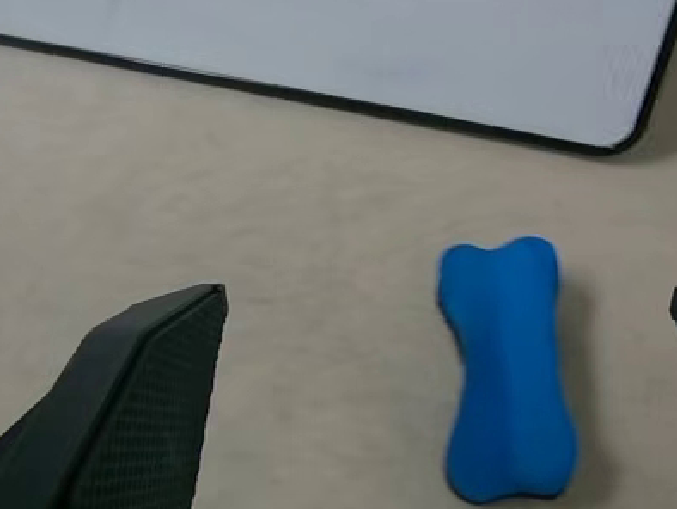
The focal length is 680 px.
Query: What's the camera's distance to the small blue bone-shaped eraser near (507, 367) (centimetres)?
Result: It's roughly 17 centimetres from the lens.
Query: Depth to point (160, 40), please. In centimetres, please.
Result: Maybe 24 centimetres.
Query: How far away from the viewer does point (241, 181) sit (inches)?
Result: It's about 9 inches away.
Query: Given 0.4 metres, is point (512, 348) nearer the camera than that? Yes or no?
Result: yes
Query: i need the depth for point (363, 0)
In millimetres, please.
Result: The depth is 212 millimetres.
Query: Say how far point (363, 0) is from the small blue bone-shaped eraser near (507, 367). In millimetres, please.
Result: About 121 millimetres apart.
